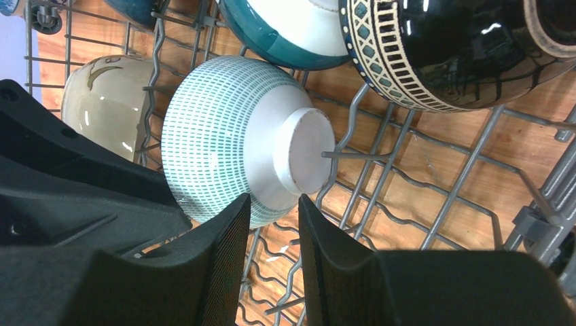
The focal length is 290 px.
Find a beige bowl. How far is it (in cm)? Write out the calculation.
Location: (104, 100)
Edge pixels: (62, 99), (145, 111)
Apparent size = √((145 − 62)² + (111 − 99)²) = 84 px
True size ≈ 7.1 cm
Depth = focal length × true size / apparent size = 290 × 7.1 / 84 = 24.5 cm
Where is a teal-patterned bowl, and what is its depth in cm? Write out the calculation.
Location: (248, 136)
Edge pixels: (162, 133), (327, 150)
Apparent size = √((327 − 162)² + (150 − 133)²) = 166 px
True size ≈ 8.8 cm
Depth = focal length × true size / apparent size = 290 × 8.8 / 166 = 15.4 cm
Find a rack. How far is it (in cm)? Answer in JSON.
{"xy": [545, 222], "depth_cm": 9.8}
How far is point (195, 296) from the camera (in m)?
0.061
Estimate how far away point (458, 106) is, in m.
0.124
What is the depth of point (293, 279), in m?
0.270
